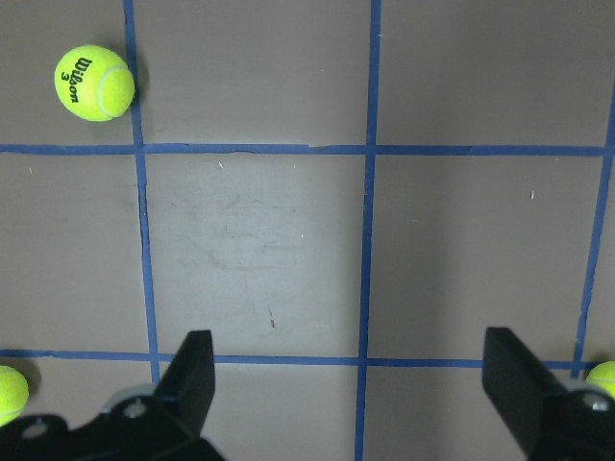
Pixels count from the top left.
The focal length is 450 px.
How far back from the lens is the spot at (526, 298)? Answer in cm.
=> That's 48.5 centimeters.
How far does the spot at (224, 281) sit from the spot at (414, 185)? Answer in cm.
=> About 22.7 centimeters.
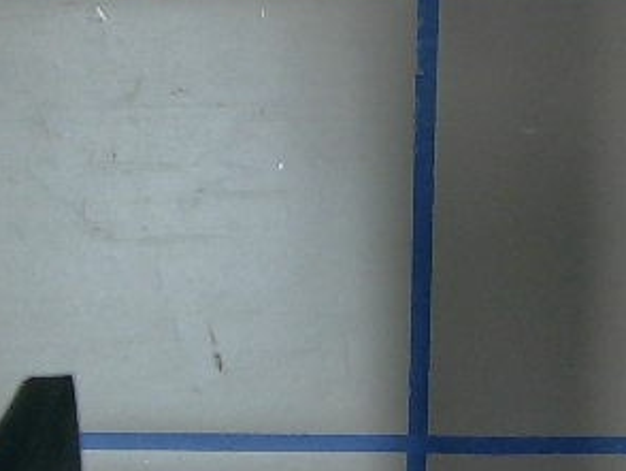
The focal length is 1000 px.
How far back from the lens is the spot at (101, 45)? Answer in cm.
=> That's 46.3 centimeters.
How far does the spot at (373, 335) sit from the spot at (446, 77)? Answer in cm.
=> About 13.4 centimeters.
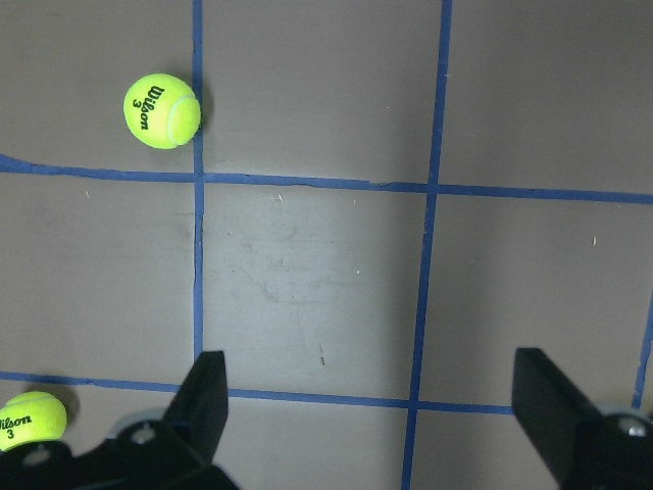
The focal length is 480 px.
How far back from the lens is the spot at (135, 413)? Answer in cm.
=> That's 53.6 centimeters.
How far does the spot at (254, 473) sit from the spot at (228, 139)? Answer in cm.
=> About 37.4 centimeters.
